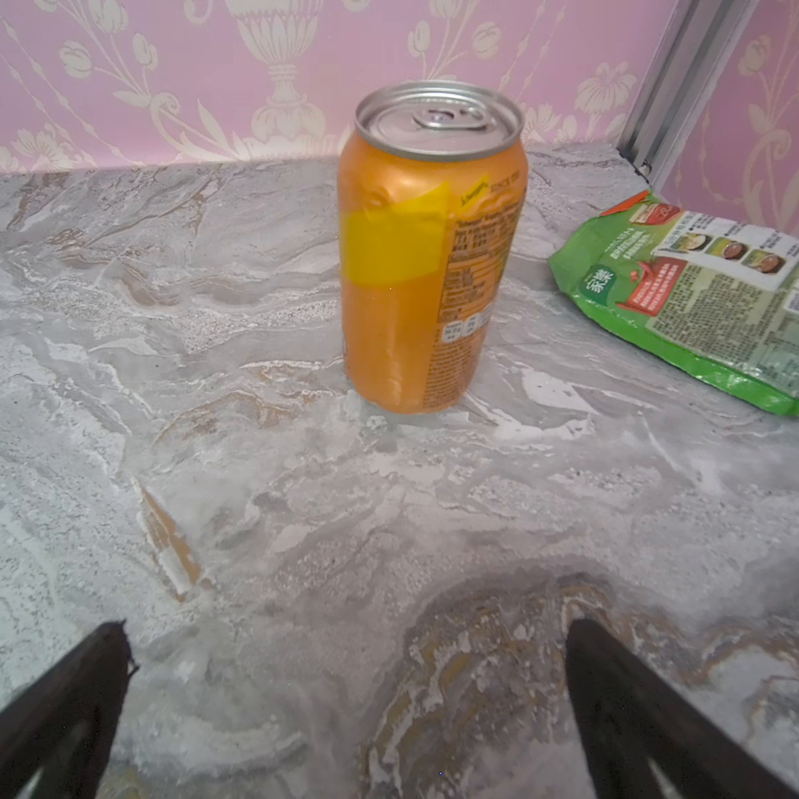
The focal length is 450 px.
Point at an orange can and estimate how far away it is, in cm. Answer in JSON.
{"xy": [435, 156], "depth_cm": 12.9}
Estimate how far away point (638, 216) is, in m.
0.287
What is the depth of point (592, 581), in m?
0.170
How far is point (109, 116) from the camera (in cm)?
37.7
